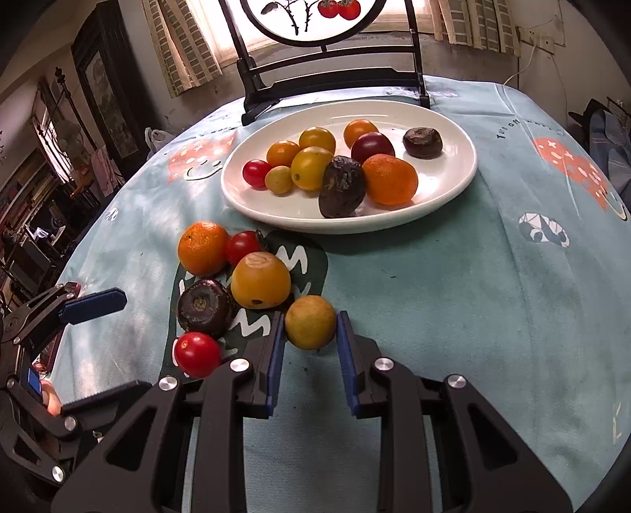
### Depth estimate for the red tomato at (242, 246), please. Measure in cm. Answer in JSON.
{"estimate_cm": 16.8}

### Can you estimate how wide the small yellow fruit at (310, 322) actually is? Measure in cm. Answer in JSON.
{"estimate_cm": 2.5}

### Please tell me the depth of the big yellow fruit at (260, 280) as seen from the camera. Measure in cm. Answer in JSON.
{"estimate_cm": 14.1}

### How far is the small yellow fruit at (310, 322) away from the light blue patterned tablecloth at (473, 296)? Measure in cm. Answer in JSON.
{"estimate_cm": 10.1}

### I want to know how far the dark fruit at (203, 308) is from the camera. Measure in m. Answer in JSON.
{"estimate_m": 0.150}

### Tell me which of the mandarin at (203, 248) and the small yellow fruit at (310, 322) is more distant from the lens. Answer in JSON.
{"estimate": "mandarin"}

